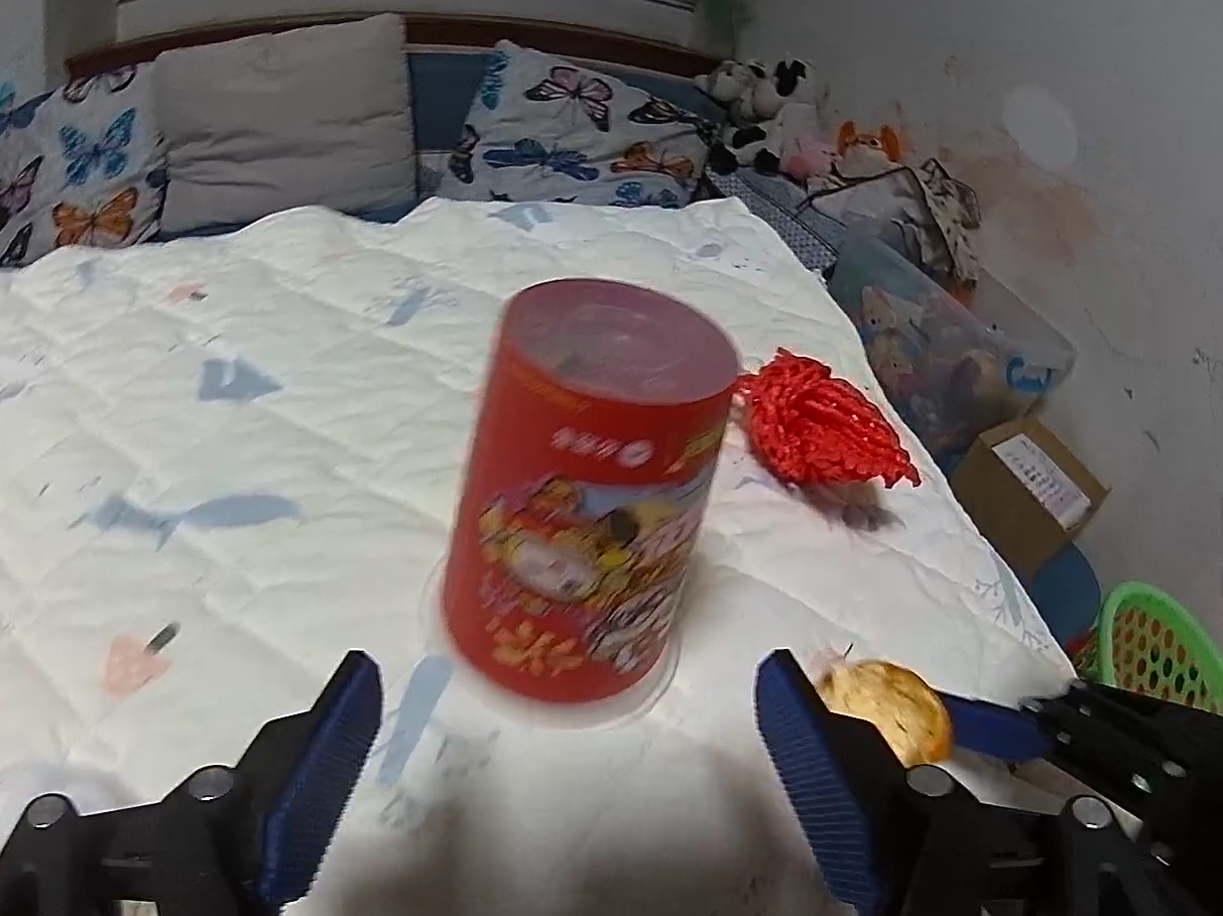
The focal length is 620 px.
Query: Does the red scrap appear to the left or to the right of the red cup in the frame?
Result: Right
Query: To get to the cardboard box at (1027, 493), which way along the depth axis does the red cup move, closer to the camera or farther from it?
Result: Farther
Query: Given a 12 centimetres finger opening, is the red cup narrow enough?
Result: Yes
